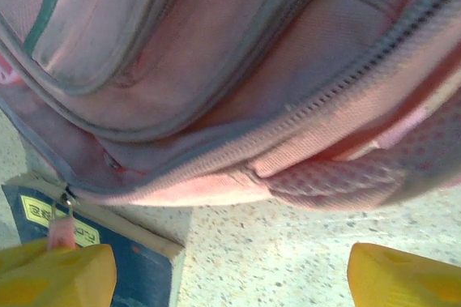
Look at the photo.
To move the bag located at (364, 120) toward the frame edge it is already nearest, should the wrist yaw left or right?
left
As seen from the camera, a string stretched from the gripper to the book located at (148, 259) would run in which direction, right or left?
left
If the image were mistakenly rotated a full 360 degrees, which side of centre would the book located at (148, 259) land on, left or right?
left
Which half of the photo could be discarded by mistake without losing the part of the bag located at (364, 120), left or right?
left
